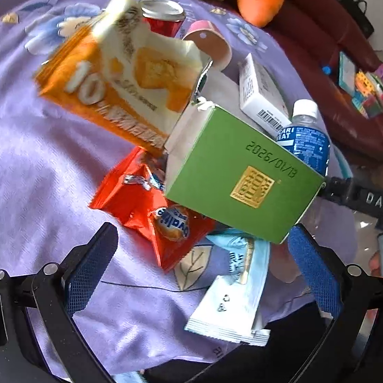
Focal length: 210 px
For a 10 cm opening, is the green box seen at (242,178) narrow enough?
yes
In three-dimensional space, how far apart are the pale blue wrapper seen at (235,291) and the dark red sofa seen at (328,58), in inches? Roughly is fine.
Somewhere around 61 in.
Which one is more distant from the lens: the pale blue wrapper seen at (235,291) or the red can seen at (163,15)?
The red can, by depth.
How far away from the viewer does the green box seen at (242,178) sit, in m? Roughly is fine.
The depth is 0.12 m.
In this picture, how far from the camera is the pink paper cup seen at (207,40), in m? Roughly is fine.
The depth is 0.24 m.
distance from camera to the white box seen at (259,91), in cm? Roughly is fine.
That's 22 cm.
